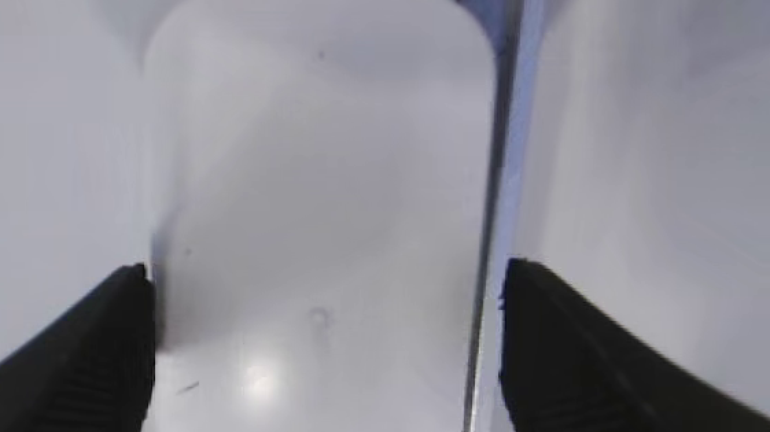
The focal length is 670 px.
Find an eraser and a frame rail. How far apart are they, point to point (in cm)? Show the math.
Eraser: pixel (317, 136), depth: about 12.2 cm
Frame rail: pixel (508, 136), depth: about 16.3 cm
Gap across the image: about 4.5 cm
Depth gap = 16.3 - 12.2 = 4.1 cm
Distance = sqrt(gap across the image^2 + depth gap^2) = sqrt(4.5^2 + 4.1^2) = 6.1 cm
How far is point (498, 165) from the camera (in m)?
0.166
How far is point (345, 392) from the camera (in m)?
0.137
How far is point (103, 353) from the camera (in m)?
0.096
